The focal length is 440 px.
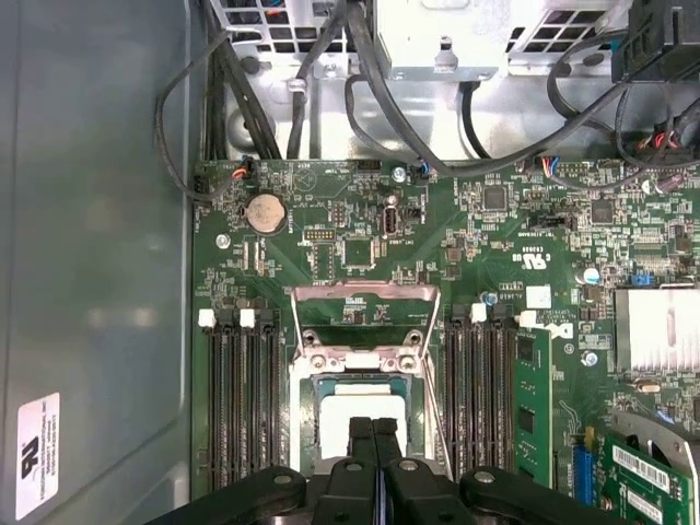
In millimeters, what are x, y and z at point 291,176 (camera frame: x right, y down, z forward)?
(-30, -49, 234)

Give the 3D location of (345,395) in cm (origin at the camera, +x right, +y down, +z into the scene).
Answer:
(-0.1, 6.5, 22.1)

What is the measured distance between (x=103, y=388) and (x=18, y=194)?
74mm

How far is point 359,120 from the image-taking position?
0.249m

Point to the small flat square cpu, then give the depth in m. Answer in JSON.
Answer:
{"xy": [359, 403], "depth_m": 0.219}

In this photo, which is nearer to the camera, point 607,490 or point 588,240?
point 607,490

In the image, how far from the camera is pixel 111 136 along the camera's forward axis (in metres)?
0.157

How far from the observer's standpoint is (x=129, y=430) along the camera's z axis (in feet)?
0.559

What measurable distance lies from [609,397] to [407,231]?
5.46 inches

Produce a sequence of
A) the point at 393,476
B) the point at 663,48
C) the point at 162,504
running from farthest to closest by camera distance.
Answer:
the point at 162,504 > the point at 663,48 > the point at 393,476

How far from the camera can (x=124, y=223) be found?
167 mm

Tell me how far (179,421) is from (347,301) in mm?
104

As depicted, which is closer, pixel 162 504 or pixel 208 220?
pixel 162 504

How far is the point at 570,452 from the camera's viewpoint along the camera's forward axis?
0.227 meters

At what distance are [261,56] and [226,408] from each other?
196 millimetres

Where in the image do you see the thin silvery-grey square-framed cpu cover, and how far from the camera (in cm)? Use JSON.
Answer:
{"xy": [363, 291], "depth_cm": 22.1}

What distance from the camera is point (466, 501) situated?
0.104 metres

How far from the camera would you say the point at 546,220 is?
0.225 m

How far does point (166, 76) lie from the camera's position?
20.5cm

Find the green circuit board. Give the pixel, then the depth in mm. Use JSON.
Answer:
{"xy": [361, 220], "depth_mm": 233}
